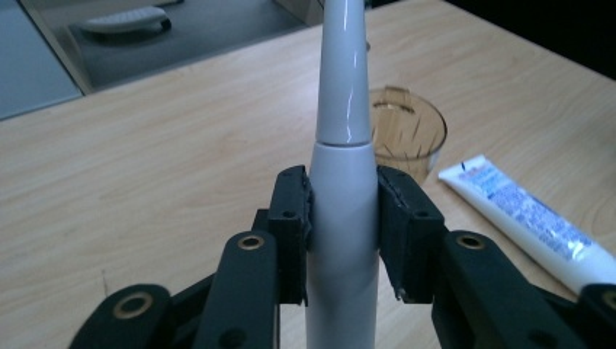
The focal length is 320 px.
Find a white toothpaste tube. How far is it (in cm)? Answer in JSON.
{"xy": [555, 243], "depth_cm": 24.6}
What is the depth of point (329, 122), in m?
0.09
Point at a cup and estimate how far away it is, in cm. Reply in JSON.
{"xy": [408, 127], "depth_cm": 26.8}
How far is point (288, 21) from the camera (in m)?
1.70
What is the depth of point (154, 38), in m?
1.57
